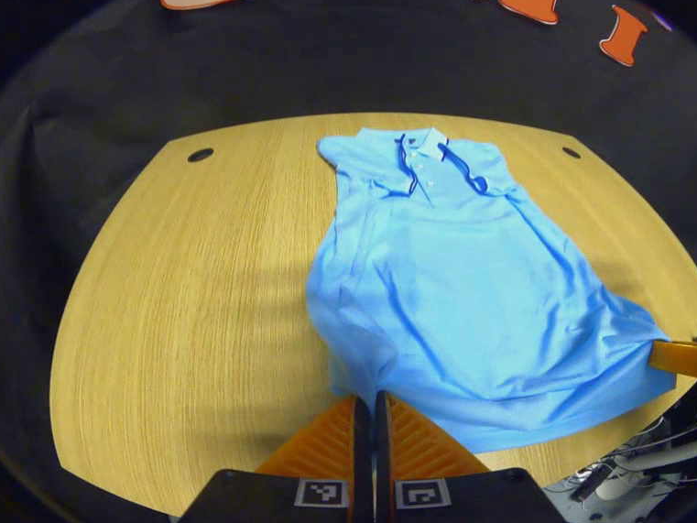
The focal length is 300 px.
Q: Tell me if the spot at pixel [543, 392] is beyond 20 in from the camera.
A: No.
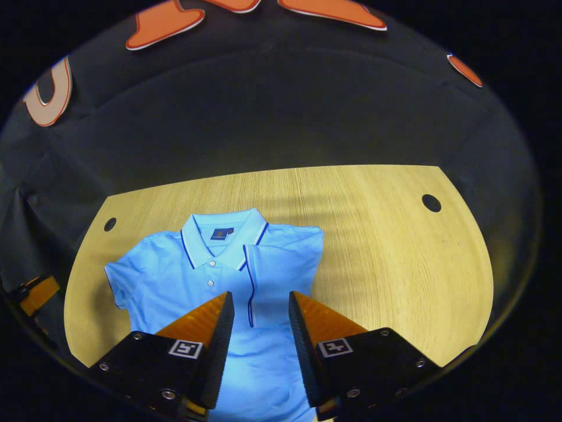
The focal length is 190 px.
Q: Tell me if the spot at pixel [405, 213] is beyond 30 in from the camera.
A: No.
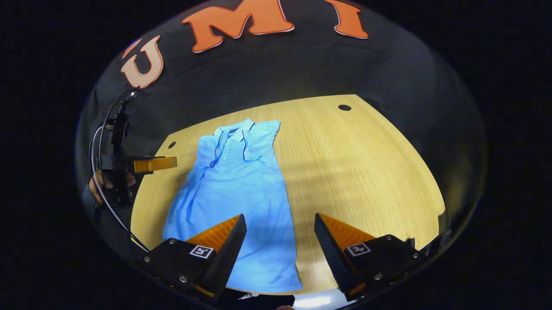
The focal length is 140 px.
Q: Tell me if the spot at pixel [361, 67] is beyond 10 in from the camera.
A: Yes.
